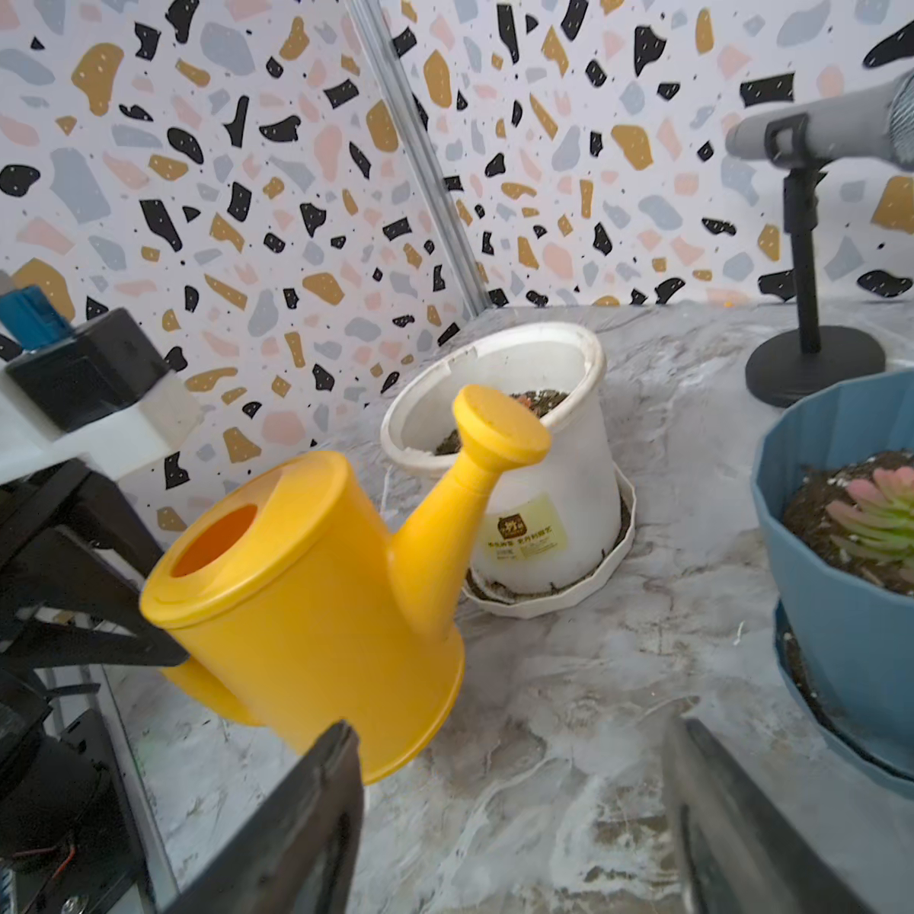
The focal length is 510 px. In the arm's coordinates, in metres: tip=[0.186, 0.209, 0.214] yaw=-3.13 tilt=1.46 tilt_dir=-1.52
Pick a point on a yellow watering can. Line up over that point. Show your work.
Yellow watering can: at (310, 600)
Spot straight below the gripper: below the picture
Error right in the picture ≈ -0.094 m
Error up in the picture ≈ 0.081 m
Picture right, in the arm's axes = (cos(yaw), sin(yaw)) = (cos(-3.13), sin(-3.13)) = (-1.000, -0.012)
Picture up, in the arm's axes = (-sin(yaw), cos(yaw)) = (0.012, -1.000)
Move = error right × picture right + error up × picture up = -0.094 × (-1.000, -0.012) + 0.081 × (0.012, -1.000) = (0.095, -0.080) m
Target = tip + move = (0.186, 0.209) + (0.095, -0.080) = (0.281, 0.129) m
Length of the move = √(0.095² + (-0.080)²) = 0.124 m
Already lined up (within 0.02 m)? 0.124 ≥ 0.02, so no
